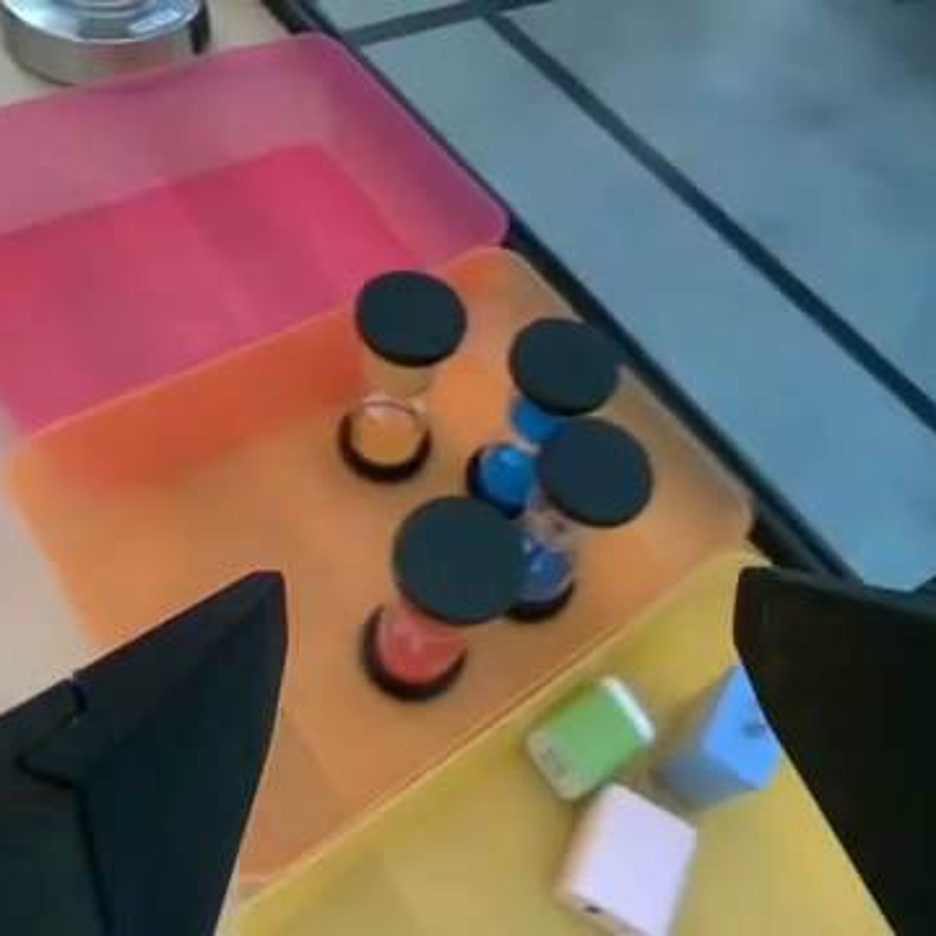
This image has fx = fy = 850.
- how far the yellow tray at (451, 861) from gripper fingers
No need to be exact.
- roughly 260 millimeters
- Give the lateral move that would center the gripper on the blue cube at (721, 755). No need to be exact.
- 93 millimeters right
- The blue cube at (721, 755) — how far ahead of the fingertips along the approach axis? No need to be exact.
- roughly 161 millimeters
- For pointing straight at the blue cube at (721, 755), is the needed shift up or down in the camera frame?
- down
